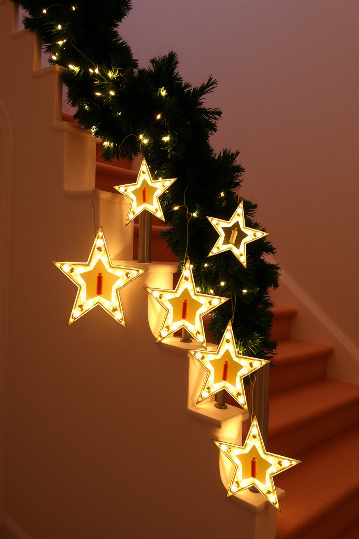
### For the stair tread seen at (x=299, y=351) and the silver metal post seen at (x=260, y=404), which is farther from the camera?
stair tread

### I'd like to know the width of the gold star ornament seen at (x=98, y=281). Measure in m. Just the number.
0.27

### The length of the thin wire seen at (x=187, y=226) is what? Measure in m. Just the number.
0.20

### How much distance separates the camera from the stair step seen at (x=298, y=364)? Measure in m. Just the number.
2.17

